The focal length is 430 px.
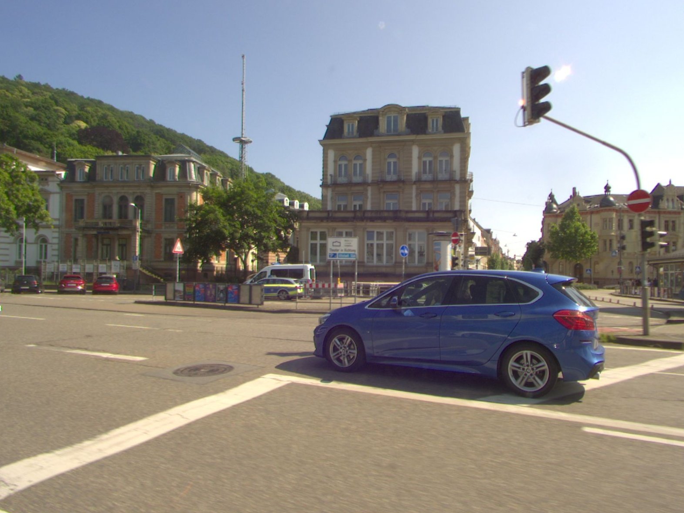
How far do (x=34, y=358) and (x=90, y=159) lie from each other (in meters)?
49.8

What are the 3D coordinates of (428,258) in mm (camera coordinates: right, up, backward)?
(7699, -152, -37340)

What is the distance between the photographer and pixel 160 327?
12272 millimetres

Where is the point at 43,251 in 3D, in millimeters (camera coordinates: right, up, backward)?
(-33266, 487, -50259)

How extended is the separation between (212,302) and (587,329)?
64.8ft

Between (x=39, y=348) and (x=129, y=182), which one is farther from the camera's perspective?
(x=129, y=182)

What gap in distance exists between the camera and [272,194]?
134 feet

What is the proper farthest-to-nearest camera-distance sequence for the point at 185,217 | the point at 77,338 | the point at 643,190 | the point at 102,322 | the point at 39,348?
the point at 185,217
the point at 102,322
the point at 643,190
the point at 77,338
the point at 39,348

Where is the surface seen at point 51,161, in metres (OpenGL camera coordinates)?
(-35.53, 11.15, -55.27)

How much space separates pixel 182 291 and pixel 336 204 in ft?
85.0

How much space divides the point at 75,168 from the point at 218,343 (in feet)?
166

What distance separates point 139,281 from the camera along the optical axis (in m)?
41.6

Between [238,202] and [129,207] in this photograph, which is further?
[129,207]

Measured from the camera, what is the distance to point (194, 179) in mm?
47762

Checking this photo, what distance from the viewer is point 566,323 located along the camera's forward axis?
4899mm

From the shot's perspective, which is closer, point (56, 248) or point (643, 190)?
point (643, 190)

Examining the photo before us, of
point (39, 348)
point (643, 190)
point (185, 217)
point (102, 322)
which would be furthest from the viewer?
point (185, 217)

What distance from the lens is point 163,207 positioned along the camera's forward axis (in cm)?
4763

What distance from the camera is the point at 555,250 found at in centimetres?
7052

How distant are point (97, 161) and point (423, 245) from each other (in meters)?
36.1

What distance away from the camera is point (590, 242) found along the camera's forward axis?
67.0 meters

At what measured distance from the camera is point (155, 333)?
10767 mm

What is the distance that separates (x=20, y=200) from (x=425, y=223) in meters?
29.5
